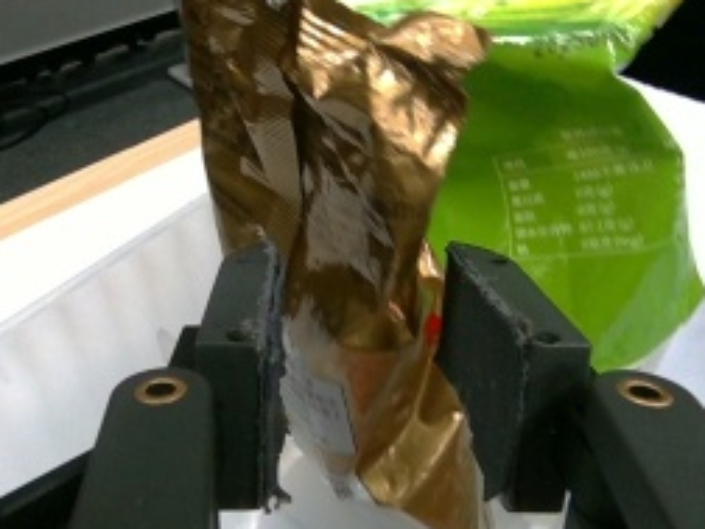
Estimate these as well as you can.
> Where along the depth axis is the green bag near x=572, y=200, counting from the camera? I need it in cm.
Approximately 18.5 cm.
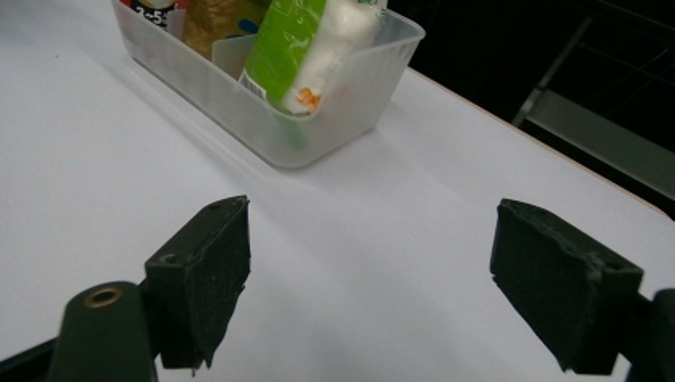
> Where along the depth axis is the bin near x=239, y=102, counting from the camera? I need it in cm.
Approximately 22.6 cm.
